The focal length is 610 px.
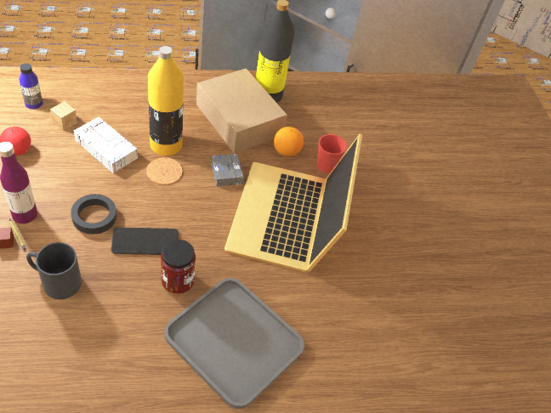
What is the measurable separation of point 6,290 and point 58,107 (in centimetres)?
55.5

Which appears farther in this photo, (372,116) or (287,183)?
(372,116)

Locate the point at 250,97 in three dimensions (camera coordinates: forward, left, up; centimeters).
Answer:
(171.2, 7.0, 30.6)

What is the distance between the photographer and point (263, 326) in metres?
1.35

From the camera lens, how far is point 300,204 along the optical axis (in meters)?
1.57

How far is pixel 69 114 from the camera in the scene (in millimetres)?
1628

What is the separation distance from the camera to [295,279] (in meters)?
1.44

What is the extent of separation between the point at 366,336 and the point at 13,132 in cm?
100.1

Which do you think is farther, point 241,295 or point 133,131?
point 133,131

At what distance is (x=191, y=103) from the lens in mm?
1785

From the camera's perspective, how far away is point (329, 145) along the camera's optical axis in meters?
1.67

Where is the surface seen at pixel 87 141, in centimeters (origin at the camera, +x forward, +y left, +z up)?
(158.2, 49.4, 17.1)

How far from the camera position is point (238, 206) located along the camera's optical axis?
154.3 centimetres

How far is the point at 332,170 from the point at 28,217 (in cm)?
78.9

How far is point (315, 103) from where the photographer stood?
185.6 cm

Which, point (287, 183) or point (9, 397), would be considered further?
point (287, 183)

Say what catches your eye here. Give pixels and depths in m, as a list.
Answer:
- bottle (16, 186): 1.336 m
- box (227, 170): 1.594 m
- coaster (164, 171): 1.597 m
- cup (332, 147): 1.676 m

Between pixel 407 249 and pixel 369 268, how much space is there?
0.12 meters
